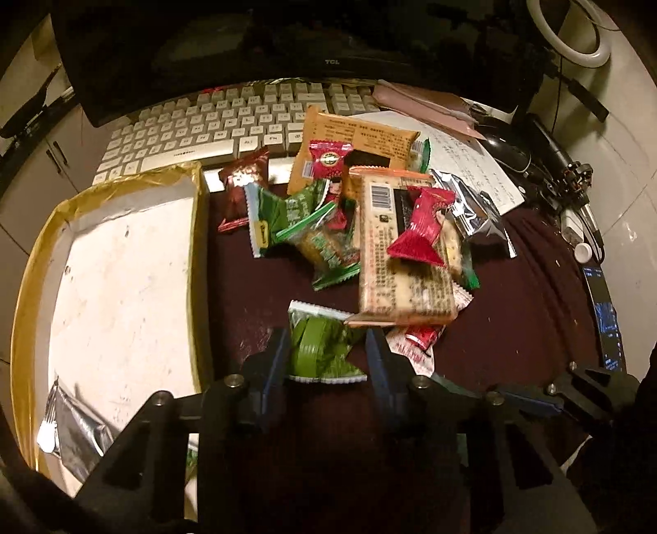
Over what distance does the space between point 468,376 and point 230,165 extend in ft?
0.794

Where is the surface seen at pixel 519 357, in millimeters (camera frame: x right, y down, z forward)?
(153, 69, 149)

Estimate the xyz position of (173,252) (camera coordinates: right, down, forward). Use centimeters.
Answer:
(-11.7, -1.4, 16.9)

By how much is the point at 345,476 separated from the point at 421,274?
0.127 metres

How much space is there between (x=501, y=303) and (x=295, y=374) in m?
0.171

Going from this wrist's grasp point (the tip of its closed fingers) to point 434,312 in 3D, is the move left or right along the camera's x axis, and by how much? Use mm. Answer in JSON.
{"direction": "right", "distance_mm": 58}

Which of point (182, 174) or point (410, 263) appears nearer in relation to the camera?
point (410, 263)

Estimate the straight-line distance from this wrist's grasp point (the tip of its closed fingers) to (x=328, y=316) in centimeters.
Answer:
2.0

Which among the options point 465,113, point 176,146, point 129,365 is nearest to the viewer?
point 129,365

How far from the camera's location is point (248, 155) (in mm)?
190

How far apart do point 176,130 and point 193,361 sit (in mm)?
245

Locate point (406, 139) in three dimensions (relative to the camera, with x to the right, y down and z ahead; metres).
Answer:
(0.063, -0.105, 0.174)

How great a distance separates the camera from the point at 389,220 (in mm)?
149

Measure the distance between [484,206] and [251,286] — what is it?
18.9 cm

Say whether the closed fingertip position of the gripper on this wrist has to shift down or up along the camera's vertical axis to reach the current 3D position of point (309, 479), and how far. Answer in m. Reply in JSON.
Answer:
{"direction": "down", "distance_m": 0.084}

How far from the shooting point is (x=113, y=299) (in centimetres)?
14.5

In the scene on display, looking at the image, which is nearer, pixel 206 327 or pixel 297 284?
pixel 206 327

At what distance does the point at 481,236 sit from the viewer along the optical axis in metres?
0.163

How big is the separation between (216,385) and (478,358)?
165mm

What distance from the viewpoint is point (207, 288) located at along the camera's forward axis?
0.161 meters

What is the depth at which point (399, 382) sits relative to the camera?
77 millimetres

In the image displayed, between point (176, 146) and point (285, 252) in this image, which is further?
point (176, 146)

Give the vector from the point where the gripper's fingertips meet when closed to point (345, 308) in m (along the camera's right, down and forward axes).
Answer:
(0.013, -0.011, 0.032)

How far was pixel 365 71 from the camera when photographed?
0.256 metres

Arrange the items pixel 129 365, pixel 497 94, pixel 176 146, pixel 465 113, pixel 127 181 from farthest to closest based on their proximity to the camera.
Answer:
pixel 497 94 → pixel 465 113 → pixel 176 146 → pixel 127 181 → pixel 129 365

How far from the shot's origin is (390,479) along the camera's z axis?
0.357ft

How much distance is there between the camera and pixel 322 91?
9.75 inches
